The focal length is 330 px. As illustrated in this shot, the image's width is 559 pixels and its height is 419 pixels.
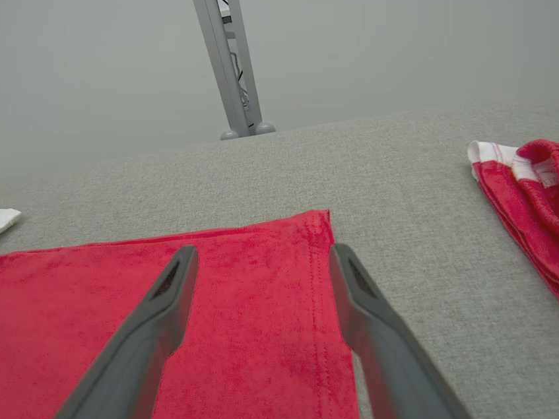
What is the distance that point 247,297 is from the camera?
184mm

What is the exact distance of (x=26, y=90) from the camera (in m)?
0.593

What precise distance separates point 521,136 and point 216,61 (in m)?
0.477

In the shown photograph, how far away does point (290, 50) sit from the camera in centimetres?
57.2

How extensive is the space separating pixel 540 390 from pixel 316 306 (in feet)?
0.335

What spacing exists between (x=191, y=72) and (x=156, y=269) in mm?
479

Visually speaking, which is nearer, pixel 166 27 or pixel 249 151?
pixel 249 151

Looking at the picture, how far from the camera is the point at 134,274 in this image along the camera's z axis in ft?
0.687

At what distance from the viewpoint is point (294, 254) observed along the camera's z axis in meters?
0.203

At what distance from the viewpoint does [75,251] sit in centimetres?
23.6

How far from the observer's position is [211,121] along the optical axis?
25.51 inches

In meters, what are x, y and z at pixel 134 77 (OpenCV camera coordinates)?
(-0.266, -0.241, 0.588)

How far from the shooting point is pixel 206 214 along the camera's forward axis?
0.824 feet

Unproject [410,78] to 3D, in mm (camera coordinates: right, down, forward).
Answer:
(230, -232, 600)

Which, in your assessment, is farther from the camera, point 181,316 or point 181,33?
point 181,33

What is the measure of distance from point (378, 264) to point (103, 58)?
604 millimetres

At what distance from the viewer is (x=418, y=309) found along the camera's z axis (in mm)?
170

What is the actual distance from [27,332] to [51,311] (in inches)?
0.69

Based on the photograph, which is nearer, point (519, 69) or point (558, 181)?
point (558, 181)

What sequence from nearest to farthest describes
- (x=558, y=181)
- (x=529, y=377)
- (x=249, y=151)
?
(x=529, y=377) < (x=558, y=181) < (x=249, y=151)

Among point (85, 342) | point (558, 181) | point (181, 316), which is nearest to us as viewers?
point (181, 316)

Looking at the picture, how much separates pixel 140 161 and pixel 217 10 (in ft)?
1.063

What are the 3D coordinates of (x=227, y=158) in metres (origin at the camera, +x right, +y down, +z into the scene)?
(-0.053, -0.052, 0.330)
